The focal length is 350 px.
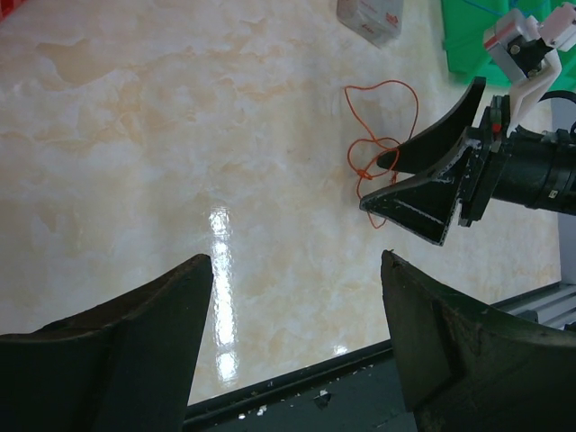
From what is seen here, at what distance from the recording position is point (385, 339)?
381 mm

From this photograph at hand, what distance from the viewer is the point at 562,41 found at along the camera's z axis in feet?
0.69

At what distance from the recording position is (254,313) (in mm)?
292

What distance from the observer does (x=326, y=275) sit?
33.7 cm

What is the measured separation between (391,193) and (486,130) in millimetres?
88

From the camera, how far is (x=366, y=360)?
1.193ft

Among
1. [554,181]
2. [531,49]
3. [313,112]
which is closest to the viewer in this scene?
[531,49]

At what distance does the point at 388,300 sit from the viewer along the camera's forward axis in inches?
5.37

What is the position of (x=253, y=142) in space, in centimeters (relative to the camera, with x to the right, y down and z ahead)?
(-3.3, -6.2, 29.7)

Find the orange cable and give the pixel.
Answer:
[362, 170]

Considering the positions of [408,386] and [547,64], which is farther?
[547,64]

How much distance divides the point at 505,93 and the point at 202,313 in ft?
2.02

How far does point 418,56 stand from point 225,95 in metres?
0.28

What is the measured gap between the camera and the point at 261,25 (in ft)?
1.00

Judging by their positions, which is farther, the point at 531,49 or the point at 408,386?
the point at 531,49

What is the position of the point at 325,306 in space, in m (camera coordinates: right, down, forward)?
(0.031, 0.085, 0.335)

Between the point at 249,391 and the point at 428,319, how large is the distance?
0.778 feet

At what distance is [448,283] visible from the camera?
1.482 ft
